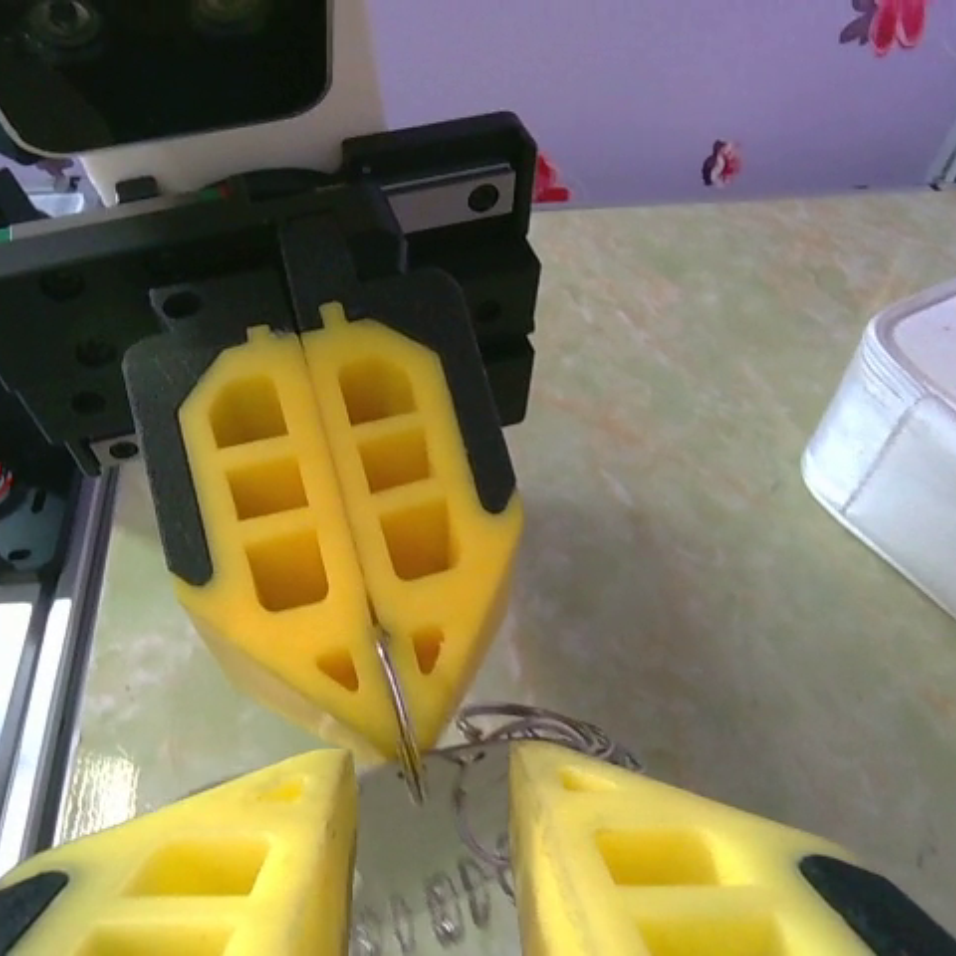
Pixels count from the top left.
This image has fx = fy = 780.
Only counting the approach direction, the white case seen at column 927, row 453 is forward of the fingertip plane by 25 centimeters.
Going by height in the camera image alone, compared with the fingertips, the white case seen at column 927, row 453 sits higher.
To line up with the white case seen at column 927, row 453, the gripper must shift right.
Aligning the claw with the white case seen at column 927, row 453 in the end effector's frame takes 23 centimeters to the right and 6 centimeters down.
